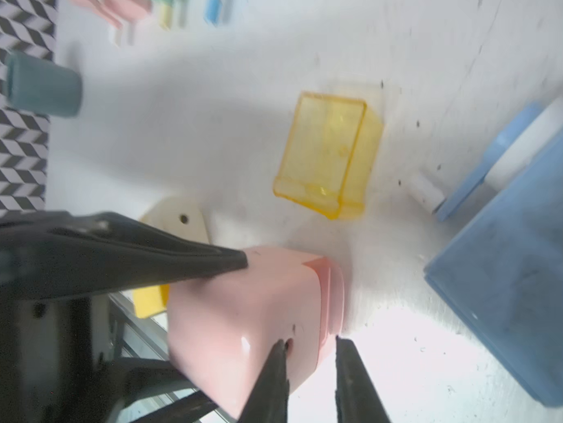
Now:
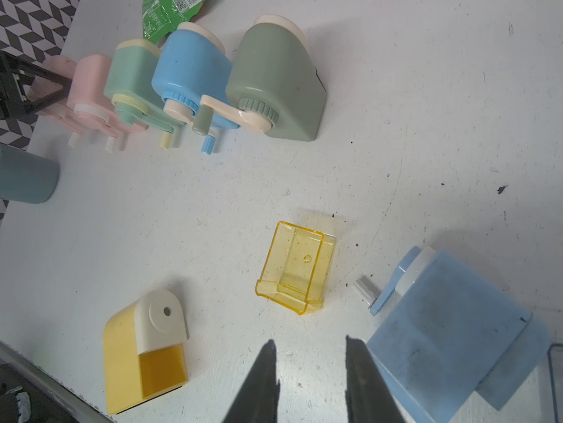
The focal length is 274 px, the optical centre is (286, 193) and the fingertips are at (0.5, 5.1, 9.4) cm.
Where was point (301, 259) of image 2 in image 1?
[332, 145]
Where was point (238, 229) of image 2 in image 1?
[255, 119]
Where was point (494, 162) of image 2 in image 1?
out of view
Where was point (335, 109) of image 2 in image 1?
out of view
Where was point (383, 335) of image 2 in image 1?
[467, 246]
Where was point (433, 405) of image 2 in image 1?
[558, 362]
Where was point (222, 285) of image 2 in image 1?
[241, 189]
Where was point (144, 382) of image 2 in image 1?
[163, 291]
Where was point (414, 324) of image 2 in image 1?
[533, 227]
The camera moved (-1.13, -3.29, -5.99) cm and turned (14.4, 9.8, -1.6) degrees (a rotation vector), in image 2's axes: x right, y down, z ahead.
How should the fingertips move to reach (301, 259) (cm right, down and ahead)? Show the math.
In image 1: (332, 145)
Lens distortion: small, but non-square pixels can throw off triangulation
Depth ≈ 23.4 cm
Right of the camera ≈ 1.2 cm
Down from the camera ≈ 5.2 cm
From the fingertips = (right, down, depth) - fingertips = (1.2, 5.2, 23.4) - (0.5, 5.1, 9.4) = (0.7, 0.1, 14.0) cm
If I closed now, would that point be between the fingertips? no
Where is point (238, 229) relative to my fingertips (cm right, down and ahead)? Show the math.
In image 1: (255, 119)
Lens distortion: small, but non-square pixels can throw off triangulation
Depth ≈ 26.8 cm
Right of the camera ≈ -4.7 cm
Down from the camera ≈ 3.3 cm
From the fingertips = (right, down, depth) - fingertips = (-4.7, 3.3, 26.8) - (0.5, 5.1, 9.4) = (-5.2, -1.8, 17.4) cm
If I closed now, would that point be between the fingertips? no
